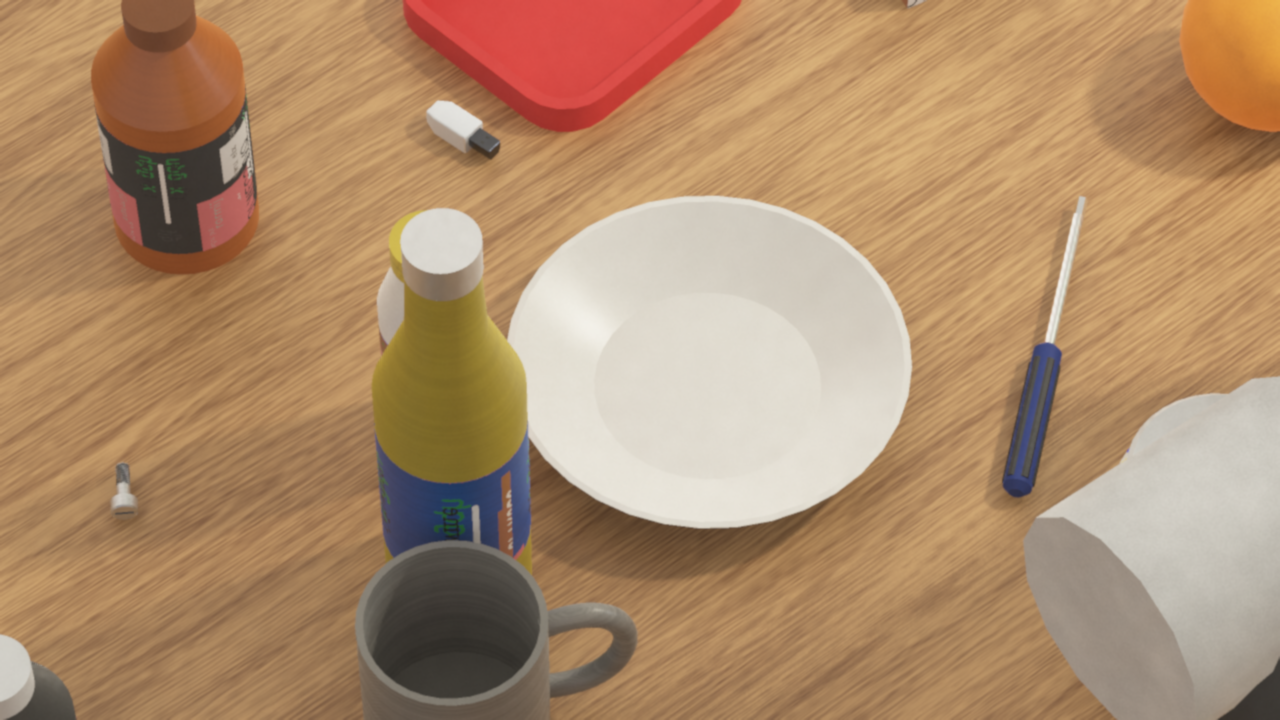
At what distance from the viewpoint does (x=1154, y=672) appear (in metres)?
1.338

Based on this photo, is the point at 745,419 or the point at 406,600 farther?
the point at 745,419

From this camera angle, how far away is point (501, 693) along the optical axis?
5.173ft

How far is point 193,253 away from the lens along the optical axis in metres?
1.781

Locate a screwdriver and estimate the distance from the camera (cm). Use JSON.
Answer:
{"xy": [1041, 380], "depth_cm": 174.8}

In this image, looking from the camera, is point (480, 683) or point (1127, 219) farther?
point (1127, 219)

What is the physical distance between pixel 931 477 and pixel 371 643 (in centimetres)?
26.0

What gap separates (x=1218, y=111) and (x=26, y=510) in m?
0.549

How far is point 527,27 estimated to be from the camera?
6.135 ft

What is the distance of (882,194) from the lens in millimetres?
1820

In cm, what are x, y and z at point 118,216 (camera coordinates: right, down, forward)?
(-22.5, -6.2, 178.1)

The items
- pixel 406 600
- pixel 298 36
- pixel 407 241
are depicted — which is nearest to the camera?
pixel 407 241

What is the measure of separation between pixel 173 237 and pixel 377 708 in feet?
0.887

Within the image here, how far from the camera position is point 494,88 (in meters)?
1.847

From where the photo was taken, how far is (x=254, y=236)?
5.921 ft

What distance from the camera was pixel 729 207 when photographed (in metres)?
1.787

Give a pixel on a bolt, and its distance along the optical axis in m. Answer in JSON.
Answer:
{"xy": [123, 498], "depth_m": 1.712}

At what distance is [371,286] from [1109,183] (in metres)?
0.329

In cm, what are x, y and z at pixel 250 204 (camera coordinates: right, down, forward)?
(-16.9, -6.7, 178.7)
